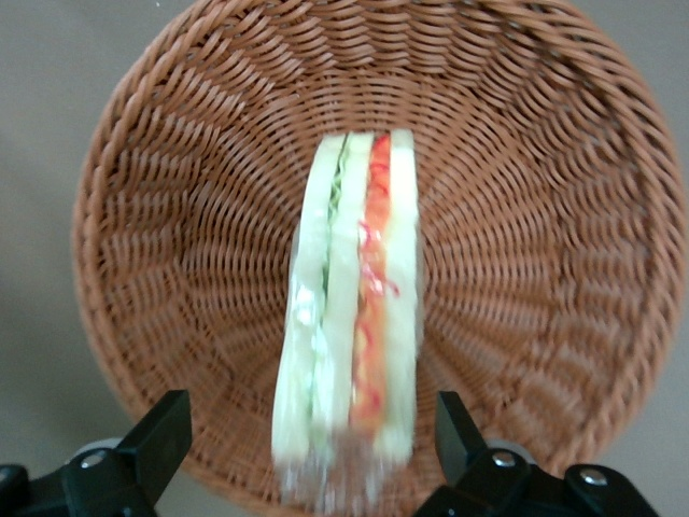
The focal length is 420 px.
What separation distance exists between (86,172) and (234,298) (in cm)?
9.8

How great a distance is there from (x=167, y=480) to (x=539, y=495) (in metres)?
0.108

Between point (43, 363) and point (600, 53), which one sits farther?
point (43, 363)

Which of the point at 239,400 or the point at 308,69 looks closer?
the point at 308,69

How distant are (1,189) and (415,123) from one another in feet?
0.829

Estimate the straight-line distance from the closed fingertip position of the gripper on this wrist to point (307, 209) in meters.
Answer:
0.076

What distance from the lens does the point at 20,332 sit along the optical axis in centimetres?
27.5

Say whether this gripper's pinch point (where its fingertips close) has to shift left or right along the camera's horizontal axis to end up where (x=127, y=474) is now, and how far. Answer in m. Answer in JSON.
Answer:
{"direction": "left", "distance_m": 0.041}

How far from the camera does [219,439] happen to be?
240 millimetres

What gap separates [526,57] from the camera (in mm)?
188

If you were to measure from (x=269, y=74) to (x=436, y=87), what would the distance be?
88 mm

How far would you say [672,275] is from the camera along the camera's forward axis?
0.189 meters

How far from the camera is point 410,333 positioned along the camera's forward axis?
0.512ft

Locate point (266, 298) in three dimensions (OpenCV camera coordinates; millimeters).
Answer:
(-47, 20, 245)

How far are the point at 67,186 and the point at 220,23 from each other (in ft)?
0.476

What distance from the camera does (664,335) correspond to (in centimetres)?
19.3

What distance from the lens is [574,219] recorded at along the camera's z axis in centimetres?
22.3

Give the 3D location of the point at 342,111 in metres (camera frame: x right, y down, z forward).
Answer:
(-0.003, -0.083, 0.226)

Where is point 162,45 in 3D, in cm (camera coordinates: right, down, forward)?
(-8.3, -9.8, 18.5)

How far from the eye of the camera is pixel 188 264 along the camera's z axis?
24.7 cm

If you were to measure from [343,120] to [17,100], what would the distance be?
193mm

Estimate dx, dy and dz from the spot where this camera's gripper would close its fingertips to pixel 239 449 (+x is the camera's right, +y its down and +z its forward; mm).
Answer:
(-51, 56, 78)

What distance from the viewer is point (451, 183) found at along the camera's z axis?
231mm

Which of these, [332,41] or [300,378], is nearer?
[300,378]

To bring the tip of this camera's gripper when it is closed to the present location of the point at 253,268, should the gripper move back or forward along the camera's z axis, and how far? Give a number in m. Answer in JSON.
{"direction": "forward", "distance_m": 0.079}

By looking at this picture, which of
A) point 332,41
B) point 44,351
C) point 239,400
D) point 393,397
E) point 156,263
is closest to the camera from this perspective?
point 393,397

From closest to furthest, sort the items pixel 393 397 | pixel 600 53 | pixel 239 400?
1. pixel 393 397
2. pixel 600 53
3. pixel 239 400
